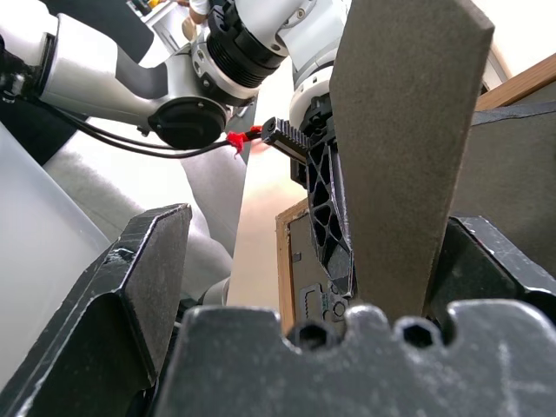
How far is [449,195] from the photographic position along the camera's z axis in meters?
0.072

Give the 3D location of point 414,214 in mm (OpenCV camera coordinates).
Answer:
(32, 1, 78)

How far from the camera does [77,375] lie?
2.14 inches

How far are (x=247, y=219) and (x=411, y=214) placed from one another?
0.269 meters

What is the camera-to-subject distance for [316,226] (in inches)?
5.92

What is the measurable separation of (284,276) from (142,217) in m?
0.190

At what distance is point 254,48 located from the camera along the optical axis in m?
0.237

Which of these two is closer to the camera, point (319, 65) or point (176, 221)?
point (176, 221)

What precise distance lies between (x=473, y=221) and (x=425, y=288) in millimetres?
18

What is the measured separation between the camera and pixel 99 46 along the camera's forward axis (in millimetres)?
255

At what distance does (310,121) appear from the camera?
182 mm

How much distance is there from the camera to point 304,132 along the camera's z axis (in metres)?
0.184

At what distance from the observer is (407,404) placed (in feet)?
0.131

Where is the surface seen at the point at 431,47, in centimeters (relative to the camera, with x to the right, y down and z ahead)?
(2.9, -2.9, 6.2)

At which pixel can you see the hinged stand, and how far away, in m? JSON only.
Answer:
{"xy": [400, 148], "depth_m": 0.074}

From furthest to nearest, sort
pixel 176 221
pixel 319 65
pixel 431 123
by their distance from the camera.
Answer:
pixel 319 65 → pixel 176 221 → pixel 431 123

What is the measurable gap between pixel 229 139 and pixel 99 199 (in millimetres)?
339
